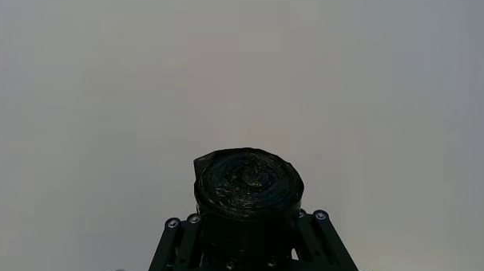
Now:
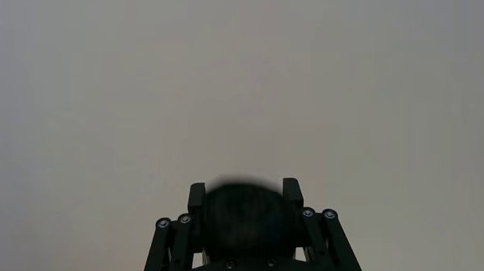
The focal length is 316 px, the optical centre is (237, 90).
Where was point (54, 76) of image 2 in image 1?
[232, 89]
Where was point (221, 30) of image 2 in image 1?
[378, 59]
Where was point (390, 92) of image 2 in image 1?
out of view
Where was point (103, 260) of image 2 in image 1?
hidden
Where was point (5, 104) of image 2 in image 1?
[192, 107]
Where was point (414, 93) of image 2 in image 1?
out of view
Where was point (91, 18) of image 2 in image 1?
[267, 45]
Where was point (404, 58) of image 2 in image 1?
out of view
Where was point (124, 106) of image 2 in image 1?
[284, 116]
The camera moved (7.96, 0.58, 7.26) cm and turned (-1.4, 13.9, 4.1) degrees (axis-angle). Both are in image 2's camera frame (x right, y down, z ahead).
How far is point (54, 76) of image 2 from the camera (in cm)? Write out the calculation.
In image 1: (232, 89)
Lens distortion: small
With the camera's turn undone = (232, 89) rotated by (1.4, -13.9, -4.1) degrees = (153, 84)
Parallax in x = 153 - 54 = 99 px
Pixels from centre = 153 - 237 = -84 px
Depth = (focal length · move right - pixels from centre · move ahead) / parallax = (316 · 7.96 - (-84) · 7.26) / 99 = (2515.36 - (-609.84)) / 99 = 3125.2 / 99 = 31.6 cm
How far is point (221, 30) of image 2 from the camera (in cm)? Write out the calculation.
In image 1: (378, 59)
Lens distortion: small
With the camera's turn undone = (378, 59) rotated by (1.4, -13.9, -4.1) degrees = (291, 47)
Parallax in x = 291 - 221 = 70 px
Pixels from centre = 291 - 237 = 54 px
Depth = (focal length · move right - pixels from centre · move ahead) / parallax = (316 · 7.96 - 54 · 7.26) / 70 = (2515.36 - 392.04) / 70 = 2123.32 / 70 = 30.3 cm
